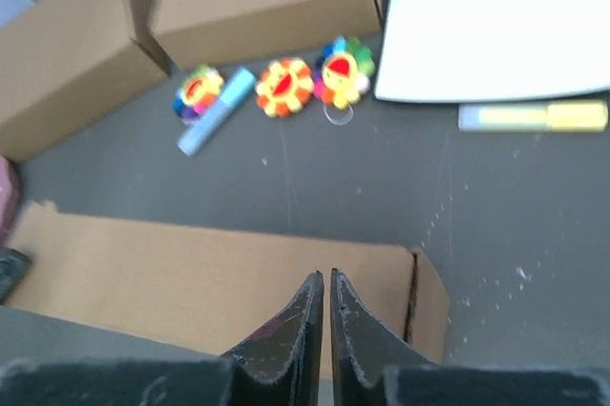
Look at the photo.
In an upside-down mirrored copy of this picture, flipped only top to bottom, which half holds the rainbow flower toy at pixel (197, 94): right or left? left
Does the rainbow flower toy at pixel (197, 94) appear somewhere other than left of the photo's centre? no
